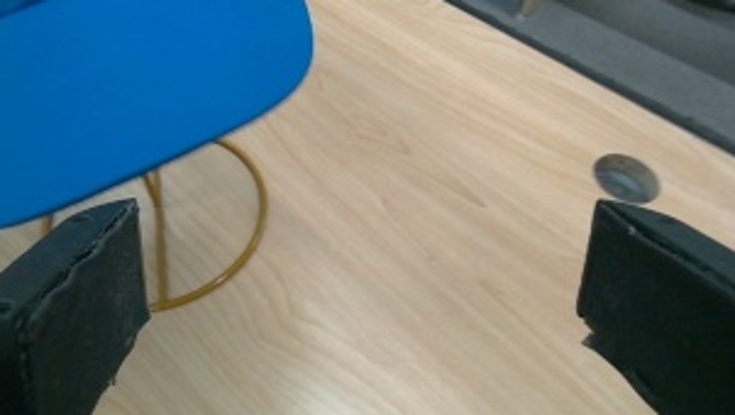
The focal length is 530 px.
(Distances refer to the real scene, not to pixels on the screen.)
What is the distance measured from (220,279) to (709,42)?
174.3cm

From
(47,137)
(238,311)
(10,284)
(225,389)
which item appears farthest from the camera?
(238,311)

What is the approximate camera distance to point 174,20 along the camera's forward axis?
182 mm

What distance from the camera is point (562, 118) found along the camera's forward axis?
1.514 feet

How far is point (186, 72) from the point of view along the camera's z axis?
17.6 cm

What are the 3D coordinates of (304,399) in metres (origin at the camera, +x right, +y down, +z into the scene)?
(-0.037, 0.111, 0.307)

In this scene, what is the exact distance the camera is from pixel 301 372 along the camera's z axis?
31.6cm

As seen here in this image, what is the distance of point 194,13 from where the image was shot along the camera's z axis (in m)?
0.183

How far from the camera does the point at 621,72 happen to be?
149.7cm

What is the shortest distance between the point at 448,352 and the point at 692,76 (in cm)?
150.9

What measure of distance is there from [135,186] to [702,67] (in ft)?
5.365

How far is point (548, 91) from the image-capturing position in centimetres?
48.1

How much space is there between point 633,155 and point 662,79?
4.060ft

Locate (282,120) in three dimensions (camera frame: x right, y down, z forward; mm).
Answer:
(-71, -72, 432)

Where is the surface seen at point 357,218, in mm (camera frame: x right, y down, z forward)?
(-8, 8, 383)

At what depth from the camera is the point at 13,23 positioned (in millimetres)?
179

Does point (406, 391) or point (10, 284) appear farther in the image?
point (406, 391)

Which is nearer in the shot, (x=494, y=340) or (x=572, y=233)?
(x=494, y=340)

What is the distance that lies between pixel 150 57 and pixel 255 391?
20.6 centimetres

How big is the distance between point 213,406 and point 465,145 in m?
0.269

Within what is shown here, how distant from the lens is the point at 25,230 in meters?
0.350

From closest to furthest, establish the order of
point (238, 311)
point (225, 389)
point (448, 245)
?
1. point (225, 389)
2. point (238, 311)
3. point (448, 245)

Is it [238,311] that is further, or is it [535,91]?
[535,91]
